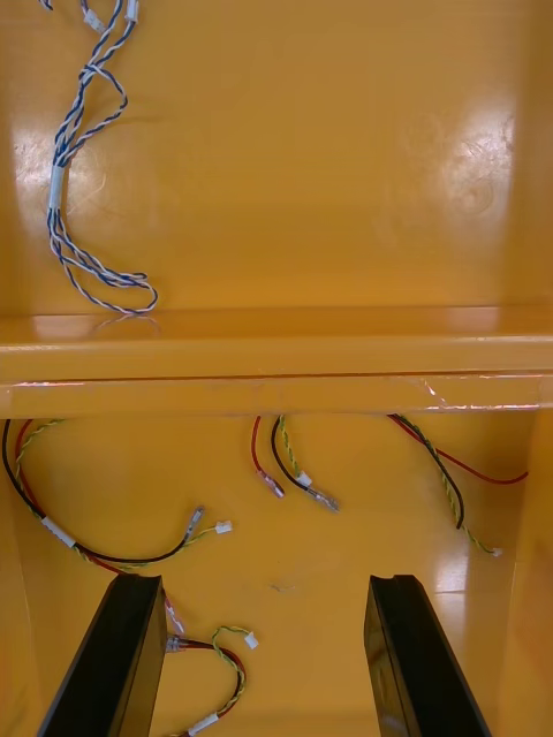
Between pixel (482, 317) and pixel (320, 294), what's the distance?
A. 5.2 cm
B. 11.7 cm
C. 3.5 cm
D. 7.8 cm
D
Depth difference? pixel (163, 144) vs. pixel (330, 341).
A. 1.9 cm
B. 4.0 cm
B
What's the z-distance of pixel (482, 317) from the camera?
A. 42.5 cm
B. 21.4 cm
B
